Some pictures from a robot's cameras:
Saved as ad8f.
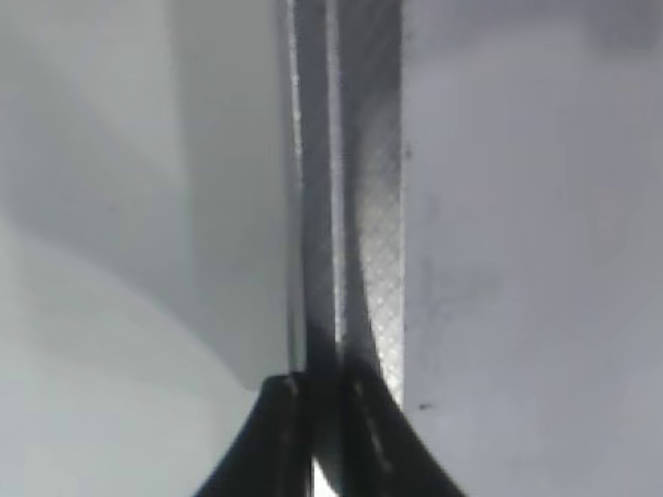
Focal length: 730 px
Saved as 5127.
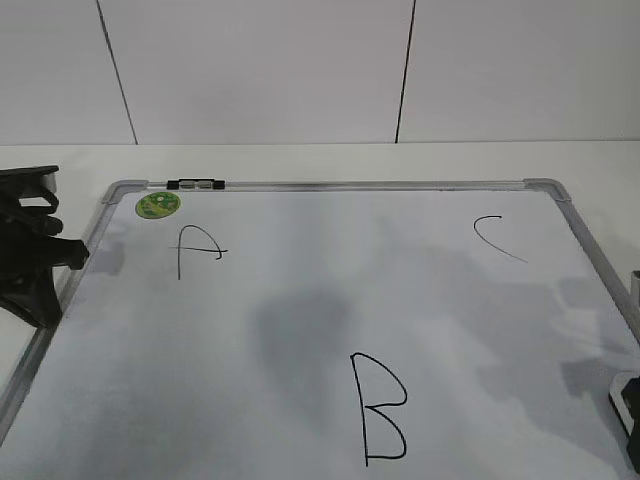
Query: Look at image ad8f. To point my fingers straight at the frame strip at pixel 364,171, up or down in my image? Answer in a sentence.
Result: I'd say up.
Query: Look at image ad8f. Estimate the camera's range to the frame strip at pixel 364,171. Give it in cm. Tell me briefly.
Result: 11.6 cm, roughly.
